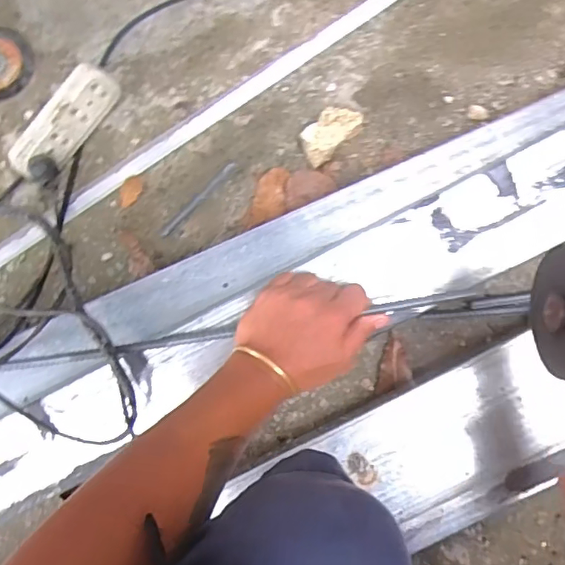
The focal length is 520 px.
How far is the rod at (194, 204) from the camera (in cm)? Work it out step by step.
Opposite edges: (161, 236), (235, 162)
Physical size ≈ 13.1 cm
Size in the image = √((235 − 161)² + (236 − 162)²) = 105 px
Depth = focal length × physical size ÷ size in the image = 520 × 13.1 ÷ 105 = 64.9 cm
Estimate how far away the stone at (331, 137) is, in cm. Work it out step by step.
Opposite edges: (309, 164), (360, 112)
Physical size ≈ 9.0 cm
Size in the image = √((360 − 309)² + (164 − 112)²) = 73 px
Depth = focal length × physical size ÷ size in the image = 520 × 9.0 ÷ 73 = 64.1 cm
